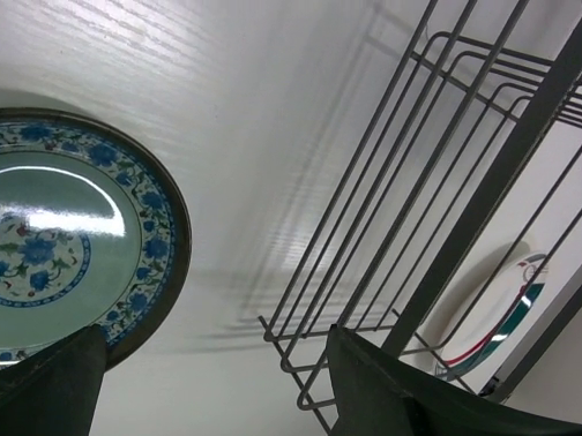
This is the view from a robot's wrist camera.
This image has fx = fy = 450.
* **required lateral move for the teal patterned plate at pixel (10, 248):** left
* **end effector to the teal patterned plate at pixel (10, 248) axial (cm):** 5.8
